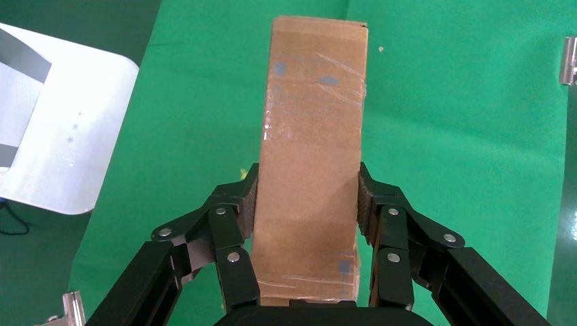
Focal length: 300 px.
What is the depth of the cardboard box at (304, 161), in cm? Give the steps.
Real size ≈ 4.9 cm
Opposite edges: (260, 160), (359, 163)
Size in pixels = √((359 - 260)² + (163 - 160)²) = 99 px
Distance from the camera = focal length · real size / size in pixels = 300 · 4.9 / 99 = 14.8 cm
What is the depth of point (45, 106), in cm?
41.4
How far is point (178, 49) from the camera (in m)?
0.408
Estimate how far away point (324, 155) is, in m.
0.148
